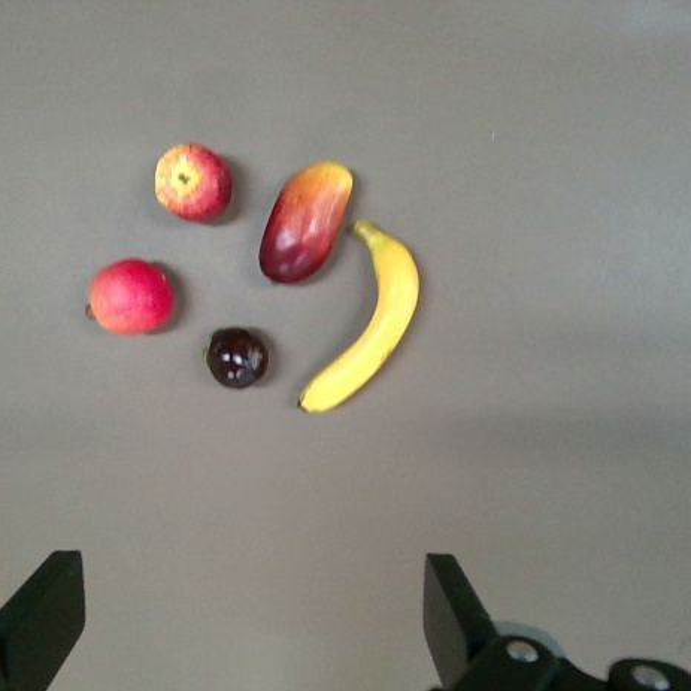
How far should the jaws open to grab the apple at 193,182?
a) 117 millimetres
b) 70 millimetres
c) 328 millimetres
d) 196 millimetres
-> b) 70 millimetres
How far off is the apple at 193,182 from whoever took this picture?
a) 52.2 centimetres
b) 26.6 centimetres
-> a) 52.2 centimetres
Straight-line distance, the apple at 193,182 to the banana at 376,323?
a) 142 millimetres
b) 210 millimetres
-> b) 210 millimetres
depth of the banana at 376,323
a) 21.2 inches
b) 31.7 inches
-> a) 21.2 inches
